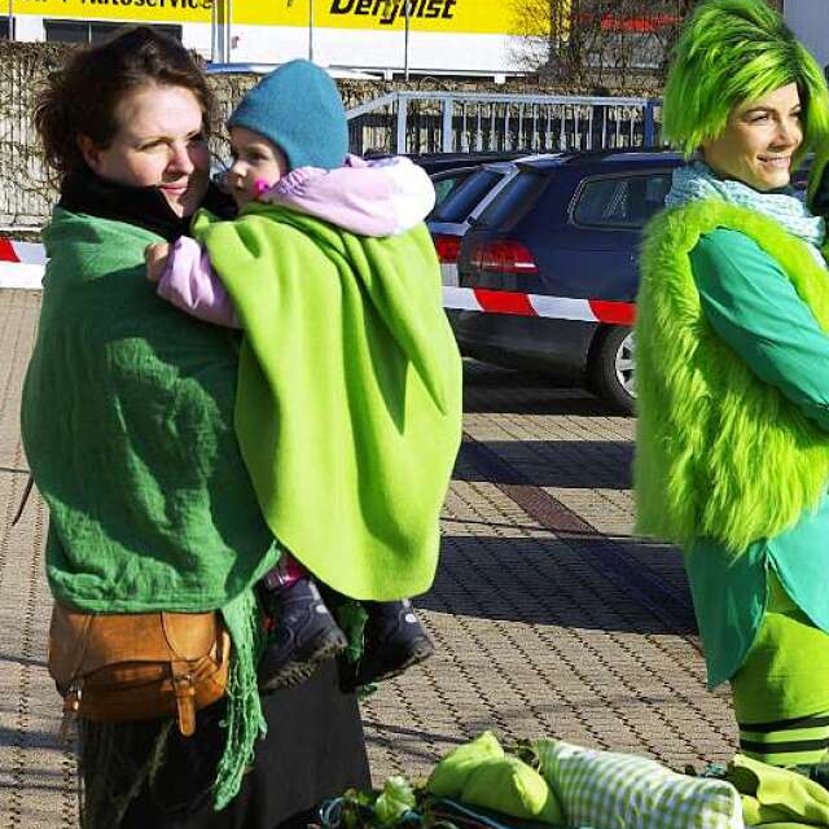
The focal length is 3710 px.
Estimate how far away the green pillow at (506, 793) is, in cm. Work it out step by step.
Endpoints: (463, 788), (560, 816)
True size: about 16.4 cm
Size in the image = sqrt((560 - 463)^2 + (816 - 788)^2) = 101 px
Distance = focal length * true size / size in the image = 3710 * 16.4 / 101 = 602.4 cm
